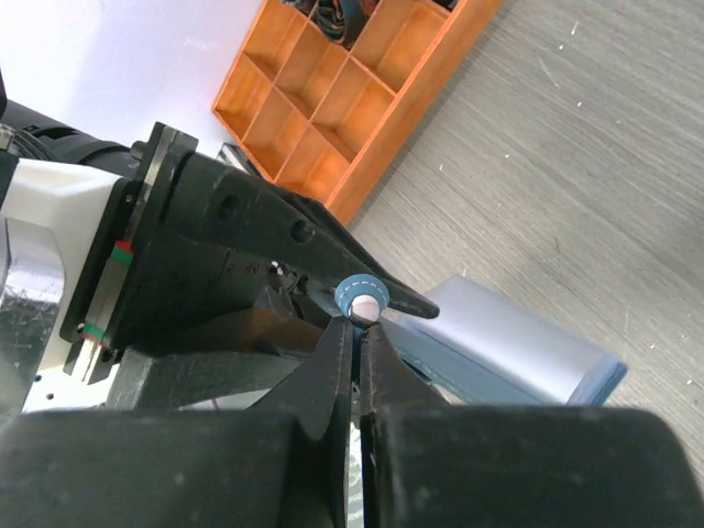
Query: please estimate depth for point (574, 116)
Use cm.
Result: 40.4cm
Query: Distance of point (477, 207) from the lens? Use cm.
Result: 45.8cm
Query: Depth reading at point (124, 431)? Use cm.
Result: 3.3cm
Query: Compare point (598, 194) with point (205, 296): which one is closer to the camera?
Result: point (205, 296)
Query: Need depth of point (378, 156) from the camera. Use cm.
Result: 50.2cm
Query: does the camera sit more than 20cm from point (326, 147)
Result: yes
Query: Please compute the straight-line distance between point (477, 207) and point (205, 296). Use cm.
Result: 34.4cm
